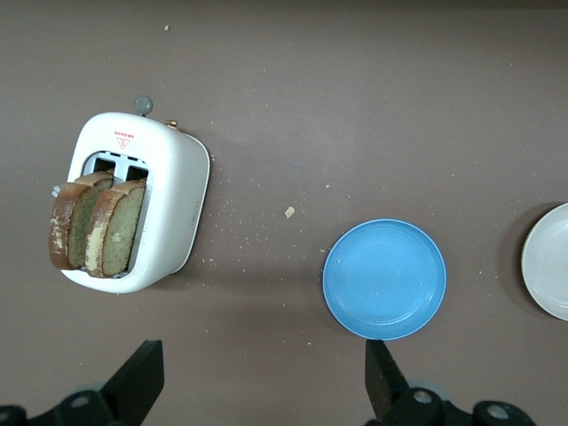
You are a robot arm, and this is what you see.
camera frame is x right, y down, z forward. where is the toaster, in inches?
(-7.3, -3.4, 16.1)

